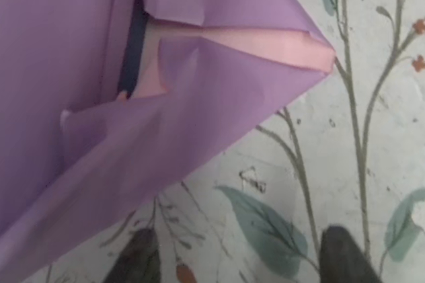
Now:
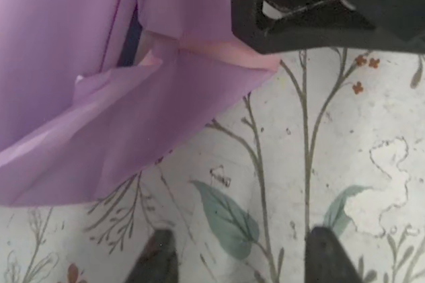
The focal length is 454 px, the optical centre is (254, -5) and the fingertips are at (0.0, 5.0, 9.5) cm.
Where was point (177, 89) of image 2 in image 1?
[199, 96]
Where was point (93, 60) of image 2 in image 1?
[85, 84]
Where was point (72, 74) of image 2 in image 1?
[57, 111]
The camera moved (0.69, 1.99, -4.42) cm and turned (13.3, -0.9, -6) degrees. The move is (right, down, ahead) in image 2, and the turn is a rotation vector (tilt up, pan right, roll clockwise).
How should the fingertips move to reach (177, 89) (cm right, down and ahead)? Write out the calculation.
Same point in image 1: (199, 96)
Lens distortion: small
Without the rotation = (199, 96) rotated by (-13.3, 0.9, 6) degrees = (185, 208)
Parallax in y = 208 - 89 = 119 px
Pixels from centre = 208 - (-5) = 213 px
Depth = (focal length * move down - pixels from centre * move ahead) / parallax = (454 * 1.99 - 213 * (-4.42)) / 119 = (903.46 - (-941.46)) / 119 = 1844.92 / 119 = 15.5 cm
Right of the camera ~ -2.6 cm
Down from the camera ~ 3.0 cm
Offset = (right, down, depth) - fingertips = (-2.6, 3.0, 15.5) - (0.0, 5.0, 9.5) = (-2.6, -2.0, 6.0) cm
Would closing now pinch that exact spot? no
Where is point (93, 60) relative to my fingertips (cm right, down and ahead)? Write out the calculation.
Same point in image 1: (85, 84)
Lens distortion: small
Without the rotation = (85, 84) rotated by (-13.3, 0.9, 6) degrees = (67, 180)
Parallax in y = 180 - 60 = 120 px
Pixels from centre = 180 - (-5) = 185 px
Depth = (focal length * move down - pixels from centre * move ahead) / parallax = (454 * 1.99 - 185 * (-4.42)) / 120 = (903.46 - (-817.7)) / 120 = 1721.16 / 120 = 14.3 cm
Right of the camera ~ -5.0 cm
Down from the camera ~ 1.9 cm
Offset = (right, down, depth) - fingertips = (-5.0, 1.9, 14.3) - (0.0, 5.0, 9.5) = (-5.0, -3.1, 4.8) cm
Would closing now pinch that exact spot? no
